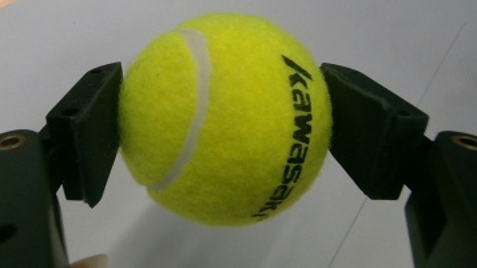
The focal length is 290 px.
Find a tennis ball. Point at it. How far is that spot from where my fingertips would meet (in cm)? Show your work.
Where the fingertips would meet: pixel (214, 95), depth: about 10.8 cm
Tennis ball: pixel (226, 108), depth: about 7.6 cm
Ahead = object depth - fingertip depth = 7.6 - 10.8 = -3.2 cm
Right of the fingertips: about 0.2 cm
Down from the fingertips: about 0.5 cm
Straight-line distance = sqrt(ahead^2 + right^2 + down^2) = sqrt((-3.2)^2 + 0.2^2 + 0.5^2) = 3.2 cm
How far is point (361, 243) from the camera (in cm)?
17.7
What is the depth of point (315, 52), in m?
0.252
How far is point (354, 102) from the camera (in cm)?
9.0
